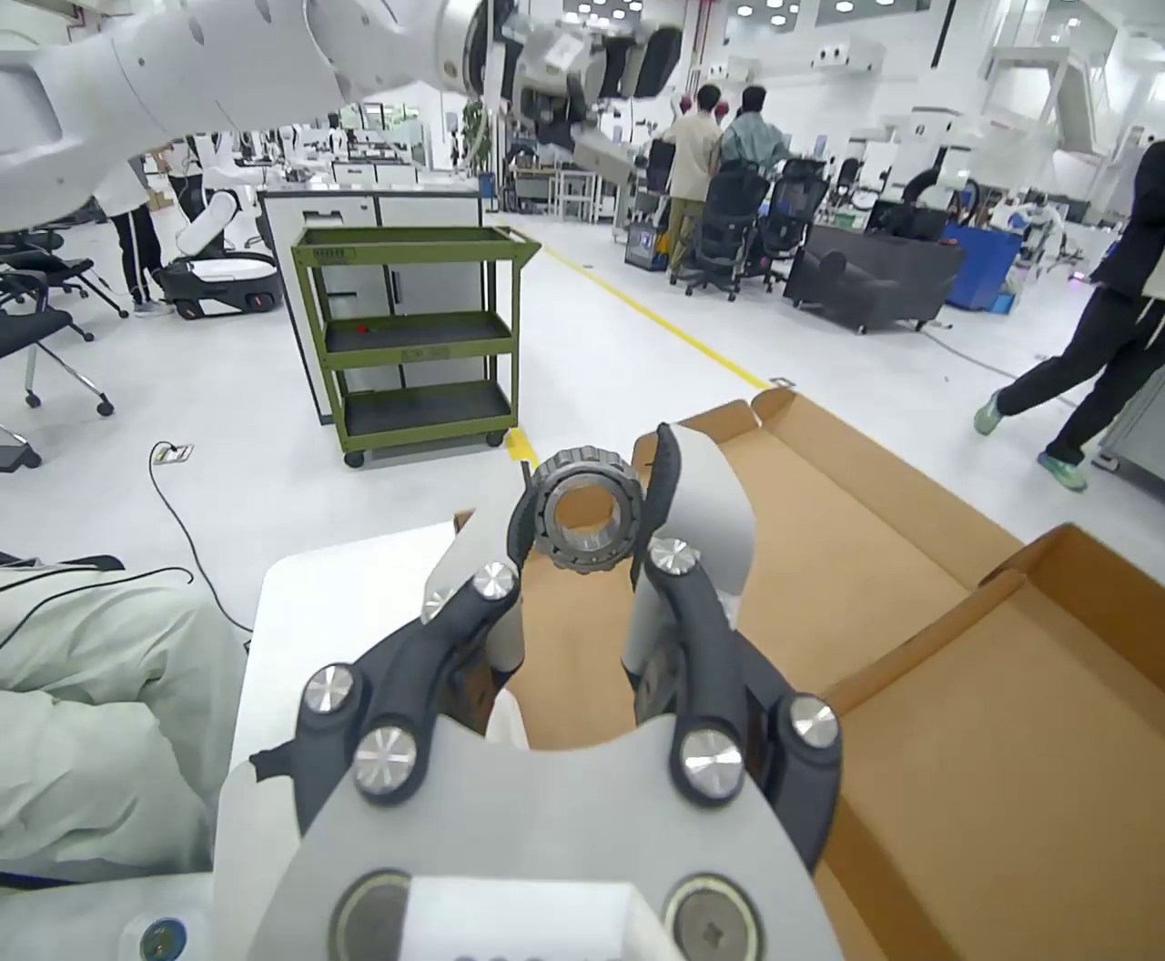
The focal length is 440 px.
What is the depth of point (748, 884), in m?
0.045
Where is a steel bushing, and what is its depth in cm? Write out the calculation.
Location: (584, 541)
Opposite edges: (584, 447), (591, 571)
Span in pixels = √((591 − 584)² + (571 − 447)²) = 124 px
Actual span ≈ 3.5 cm
Distance from the camera = focal length × actual span ÷ span in pixels = 440 × 3.5 ÷ 124 = 12.4 cm
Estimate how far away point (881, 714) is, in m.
0.295
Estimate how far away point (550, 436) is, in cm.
176.1
